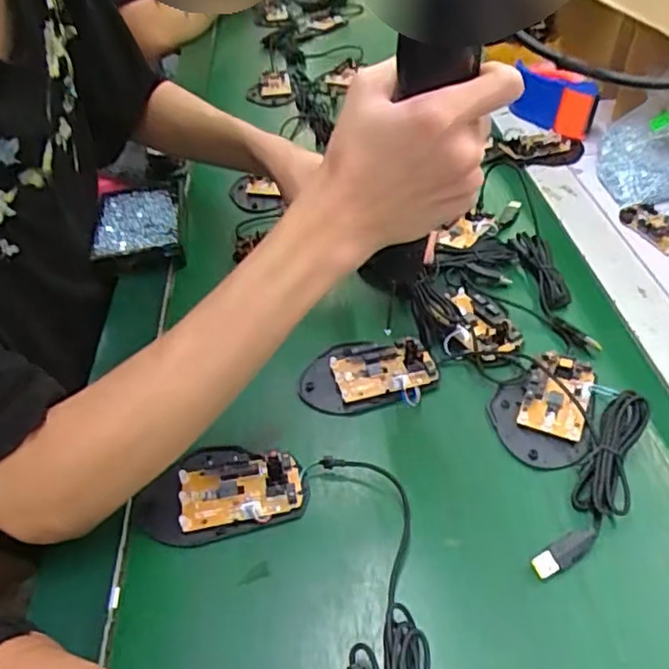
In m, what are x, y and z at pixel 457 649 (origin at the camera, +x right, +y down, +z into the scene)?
(0.070, 0.178, 0.352)

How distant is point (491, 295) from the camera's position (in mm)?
577

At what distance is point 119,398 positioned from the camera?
37.0 centimetres

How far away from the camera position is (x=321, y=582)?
1.256ft

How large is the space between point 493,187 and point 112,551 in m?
0.587

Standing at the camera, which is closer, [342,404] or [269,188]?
[342,404]

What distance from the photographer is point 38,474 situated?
0.362 meters

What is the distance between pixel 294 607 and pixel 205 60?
49.97 inches

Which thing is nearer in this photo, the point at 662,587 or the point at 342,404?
the point at 662,587

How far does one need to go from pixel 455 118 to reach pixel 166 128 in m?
0.462

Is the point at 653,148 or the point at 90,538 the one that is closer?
the point at 90,538

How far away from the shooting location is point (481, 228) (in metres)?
0.657

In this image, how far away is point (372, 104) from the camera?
1.167ft

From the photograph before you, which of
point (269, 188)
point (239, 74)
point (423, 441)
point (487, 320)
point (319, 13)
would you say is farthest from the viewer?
point (319, 13)

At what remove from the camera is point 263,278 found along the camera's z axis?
1.179ft

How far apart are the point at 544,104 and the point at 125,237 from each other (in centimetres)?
56.2

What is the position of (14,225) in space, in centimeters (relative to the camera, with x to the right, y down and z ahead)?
(-24.6, -8.4, 47.7)

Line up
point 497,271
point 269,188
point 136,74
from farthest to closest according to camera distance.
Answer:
point 269,188 → point 136,74 → point 497,271

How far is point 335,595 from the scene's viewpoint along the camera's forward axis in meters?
0.376

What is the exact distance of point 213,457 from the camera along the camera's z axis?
0.449 m

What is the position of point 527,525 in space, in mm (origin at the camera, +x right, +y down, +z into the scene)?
(124, 123, 400)

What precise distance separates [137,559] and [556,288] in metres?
0.411

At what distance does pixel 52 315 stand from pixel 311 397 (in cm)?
24.2
